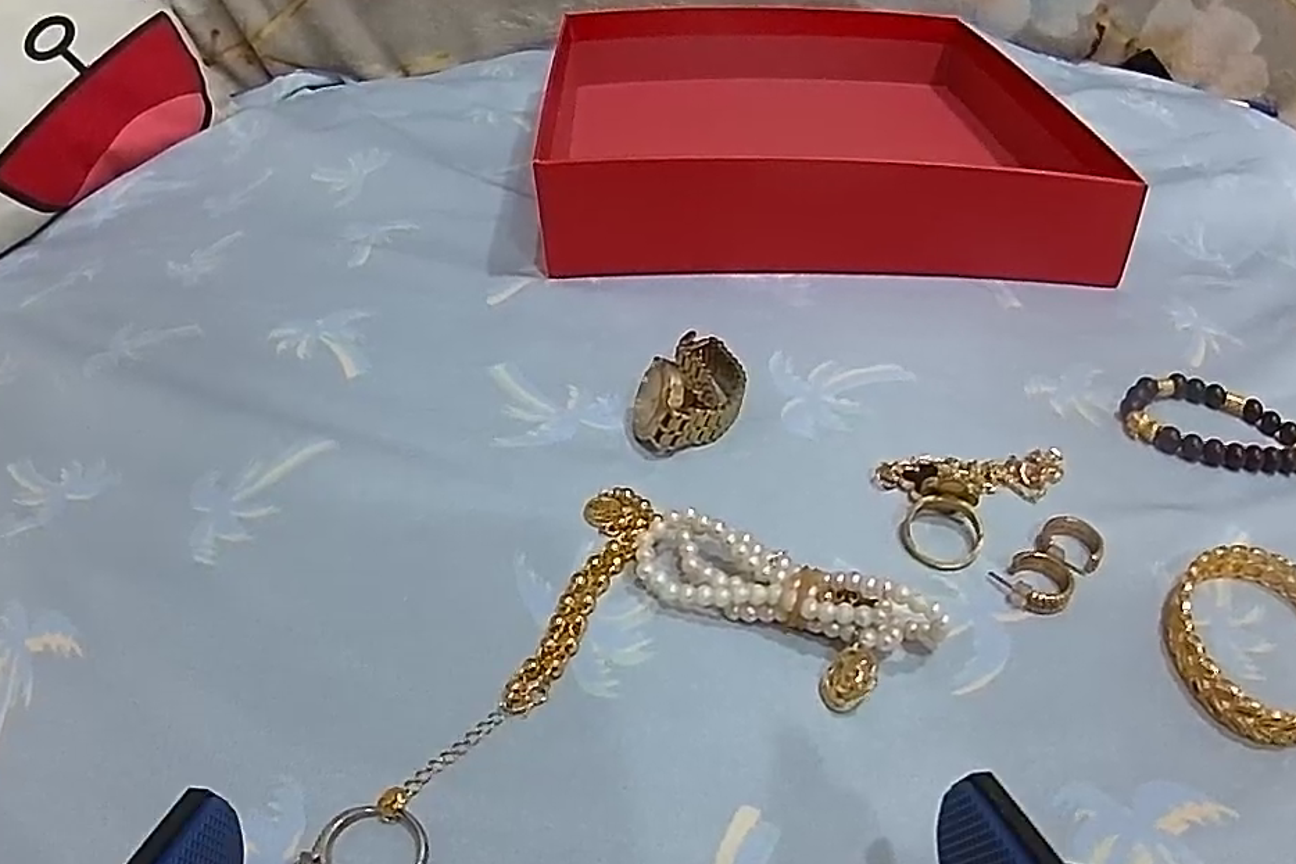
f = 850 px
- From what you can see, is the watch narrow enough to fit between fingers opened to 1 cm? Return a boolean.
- False
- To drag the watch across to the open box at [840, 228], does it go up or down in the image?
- Up.
